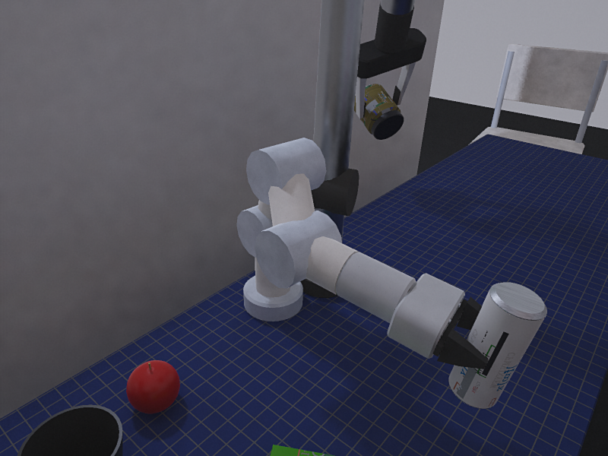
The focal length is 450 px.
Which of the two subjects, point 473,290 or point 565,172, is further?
point 565,172

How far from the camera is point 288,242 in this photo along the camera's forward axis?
517 millimetres

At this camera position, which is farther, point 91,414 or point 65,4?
point 65,4

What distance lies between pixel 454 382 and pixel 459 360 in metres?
0.052

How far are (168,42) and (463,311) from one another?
0.691 m

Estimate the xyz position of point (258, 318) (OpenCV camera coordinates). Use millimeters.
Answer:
(-71, 142, 717)

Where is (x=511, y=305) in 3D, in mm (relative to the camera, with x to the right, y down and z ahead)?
(190, 72, 418)

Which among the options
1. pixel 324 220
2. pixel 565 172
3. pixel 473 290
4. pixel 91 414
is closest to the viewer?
pixel 91 414

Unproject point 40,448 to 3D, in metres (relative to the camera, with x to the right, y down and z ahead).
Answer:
(-0.257, 0.215, 0.444)

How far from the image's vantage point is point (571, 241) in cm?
97.3

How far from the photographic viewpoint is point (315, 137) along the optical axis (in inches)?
26.76

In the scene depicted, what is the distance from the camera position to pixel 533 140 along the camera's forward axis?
6.944 feet

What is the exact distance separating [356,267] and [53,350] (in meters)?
0.667

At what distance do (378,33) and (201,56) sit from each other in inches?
13.62

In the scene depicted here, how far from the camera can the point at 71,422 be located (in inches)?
18.29

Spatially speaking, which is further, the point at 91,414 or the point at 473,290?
the point at 473,290

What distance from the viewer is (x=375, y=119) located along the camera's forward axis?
964 mm

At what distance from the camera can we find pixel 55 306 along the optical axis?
835 mm

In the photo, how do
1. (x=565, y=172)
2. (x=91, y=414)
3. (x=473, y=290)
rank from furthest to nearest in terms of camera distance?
1. (x=565, y=172)
2. (x=473, y=290)
3. (x=91, y=414)

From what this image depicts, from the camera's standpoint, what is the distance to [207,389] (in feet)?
1.965

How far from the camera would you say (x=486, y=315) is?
0.437 m

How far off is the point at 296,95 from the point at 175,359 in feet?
2.461

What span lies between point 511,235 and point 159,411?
787 millimetres
